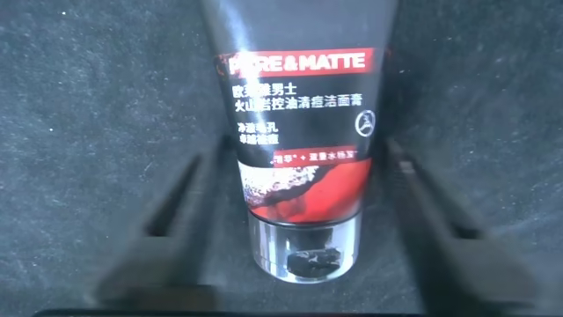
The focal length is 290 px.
Prompt: is the tube near (x=299, y=131) more distant from the lens than pixel (x=64, y=136)
Response: nope

Prompt: I'd like to know the distance between pixel (x=64, y=136) and pixel (x=231, y=95). In millimetres, please.
Response: Straight line: 83 mm.

Prompt: which is nearer, pixel (x=69, y=107) or pixel (x=25, y=278)
Response: Pixel (x=69, y=107) sits closer.

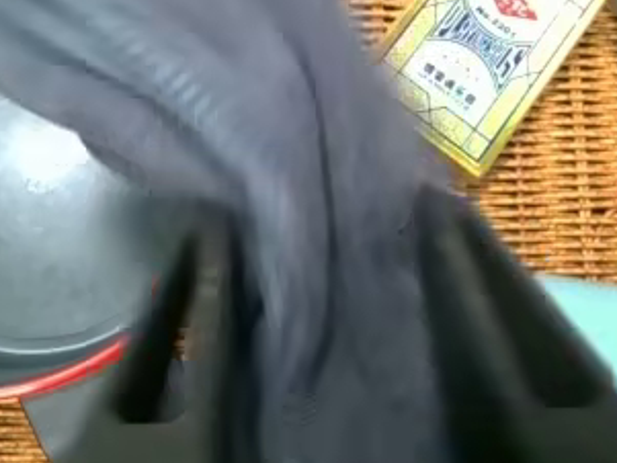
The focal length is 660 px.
Prompt: is pixel (x=37, y=388) more distant from the lens than pixel (x=492, y=64)
Response: nope

Prompt: I'd like to know the distance between pixel (x=435, y=107) and pixel (x=585, y=218). In millimetres, please.
Response: Straight line: 80 mm.

Prompt: which is nearer, pixel (x=599, y=296) or pixel (x=585, y=218)
Response: Pixel (x=599, y=296) sits closer.

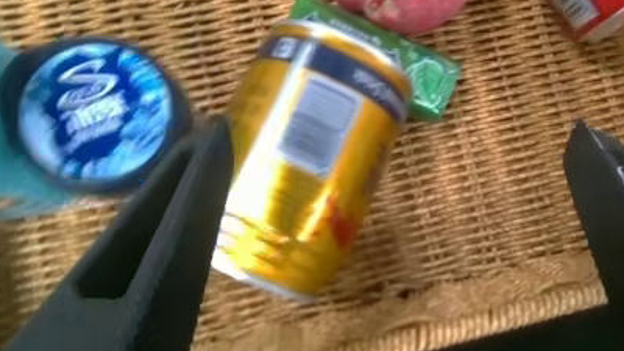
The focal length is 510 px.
Prompt: I'd like to know the distance between pixel (x=265, y=208) and the gold can near (x=309, y=161). In millimetres, please.
Response: Straight line: 22 mm.

Prompt: which is nearer, the gold can near (x=309, y=161) or pixel (x=543, y=131)
Response: The gold can near (x=309, y=161) sits closer.

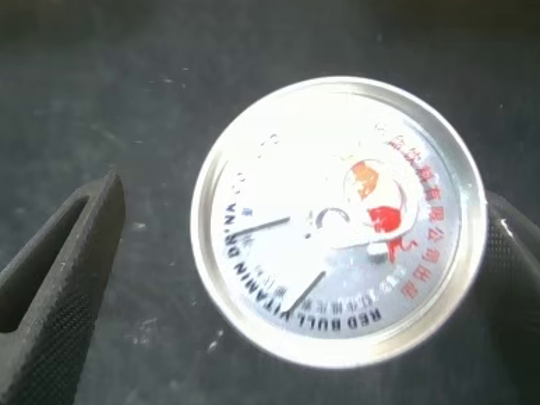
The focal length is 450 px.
Prompt: I'd like to know the distance between the gold-yellow can near (x=338, y=222) and pixel (x=229, y=239). In millimetres, please.
Response: Straight line: 23 mm.

Prompt: which is nearer, pixel (x=497, y=67) or the gold-yellow can near (x=338, y=222)
Response: The gold-yellow can near (x=338, y=222) sits closer.

